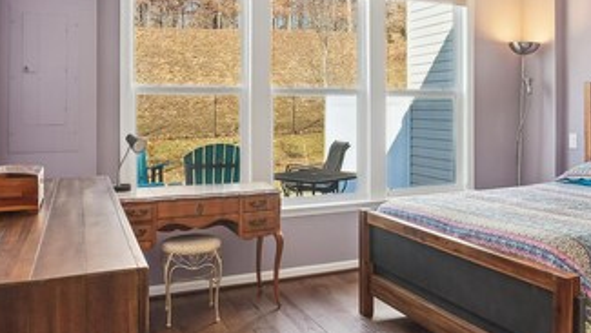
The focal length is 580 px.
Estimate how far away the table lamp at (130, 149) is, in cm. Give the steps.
Edge pixels: (136, 134), (122, 191)
True span ≈ 36.9 cm
Apparent span = √((136 - 122)² + (191 - 134)²) = 59 px
Distance from the camera = focal length · true span / apparent span = 580 · 36.9 / 59 = 362.7 cm
